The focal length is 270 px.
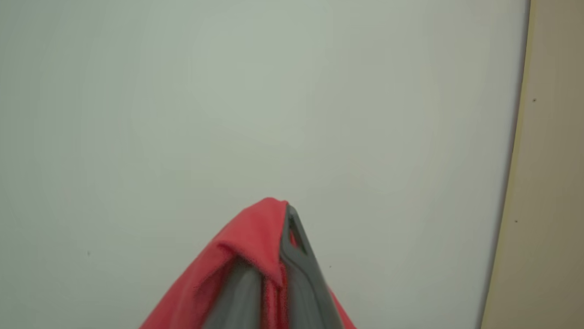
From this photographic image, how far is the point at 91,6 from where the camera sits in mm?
451

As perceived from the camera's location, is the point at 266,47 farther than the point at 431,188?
No

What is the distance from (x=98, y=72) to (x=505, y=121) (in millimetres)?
1040

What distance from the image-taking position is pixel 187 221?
1.700ft

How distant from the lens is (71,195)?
1.438ft

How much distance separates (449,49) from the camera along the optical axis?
739 millimetres

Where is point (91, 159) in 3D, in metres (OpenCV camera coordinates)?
(-0.350, -0.011, 0.452)

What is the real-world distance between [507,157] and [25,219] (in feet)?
3.92

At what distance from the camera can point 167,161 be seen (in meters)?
0.50

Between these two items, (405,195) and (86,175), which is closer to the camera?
(86,175)

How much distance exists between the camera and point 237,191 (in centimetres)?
55.9

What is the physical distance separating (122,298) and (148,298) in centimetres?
4.5

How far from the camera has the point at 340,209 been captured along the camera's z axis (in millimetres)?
662

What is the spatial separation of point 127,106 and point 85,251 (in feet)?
0.89

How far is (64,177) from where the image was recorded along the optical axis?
0.43m

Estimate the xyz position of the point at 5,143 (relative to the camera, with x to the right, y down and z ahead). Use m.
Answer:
(-0.463, -0.037, 0.400)

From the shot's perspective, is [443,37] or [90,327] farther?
[443,37]

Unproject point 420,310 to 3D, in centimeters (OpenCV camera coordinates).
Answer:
(37.9, 42.6, 75.2)

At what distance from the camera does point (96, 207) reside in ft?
1.49

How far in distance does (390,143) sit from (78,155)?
0.66 meters

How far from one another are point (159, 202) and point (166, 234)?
0.07m
